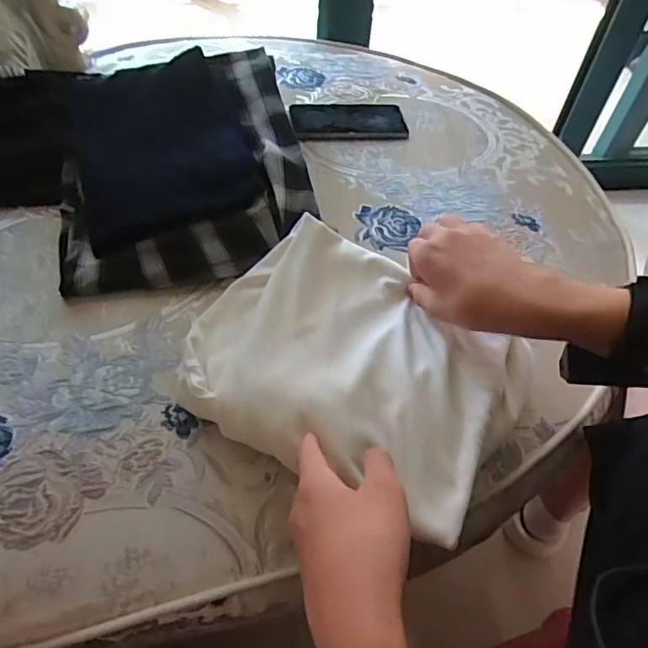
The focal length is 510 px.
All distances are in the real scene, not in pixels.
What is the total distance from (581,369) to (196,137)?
1.451ft

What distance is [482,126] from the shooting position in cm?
73.4

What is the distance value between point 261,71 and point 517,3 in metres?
2.174

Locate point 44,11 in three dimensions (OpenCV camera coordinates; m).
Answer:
(-0.419, -0.468, 0.767)

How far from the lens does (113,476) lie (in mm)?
393

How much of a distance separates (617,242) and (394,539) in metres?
0.541

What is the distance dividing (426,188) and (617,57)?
34.65 inches

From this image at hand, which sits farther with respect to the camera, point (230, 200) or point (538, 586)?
point (538, 586)

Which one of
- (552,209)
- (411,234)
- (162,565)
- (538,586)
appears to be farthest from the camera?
(538,586)

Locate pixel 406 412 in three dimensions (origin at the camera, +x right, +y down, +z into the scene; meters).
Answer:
(0.065, 0.069, 0.400)

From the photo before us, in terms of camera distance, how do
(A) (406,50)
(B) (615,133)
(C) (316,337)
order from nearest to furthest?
(C) (316,337) < (B) (615,133) < (A) (406,50)

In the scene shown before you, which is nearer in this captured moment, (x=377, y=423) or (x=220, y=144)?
(x=377, y=423)

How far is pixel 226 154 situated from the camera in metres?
0.542

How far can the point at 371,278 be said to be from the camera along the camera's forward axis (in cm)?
48.4

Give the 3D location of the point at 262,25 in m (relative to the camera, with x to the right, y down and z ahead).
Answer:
(-0.241, -1.162, 1.998)

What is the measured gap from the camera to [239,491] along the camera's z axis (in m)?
0.397

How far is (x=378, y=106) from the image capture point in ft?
2.386

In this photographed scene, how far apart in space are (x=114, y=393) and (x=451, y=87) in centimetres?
69.0

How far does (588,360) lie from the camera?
389 mm

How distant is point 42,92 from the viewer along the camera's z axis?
23.89 inches

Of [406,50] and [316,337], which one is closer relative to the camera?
[316,337]

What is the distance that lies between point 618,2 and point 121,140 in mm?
1090

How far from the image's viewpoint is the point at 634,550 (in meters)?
0.379
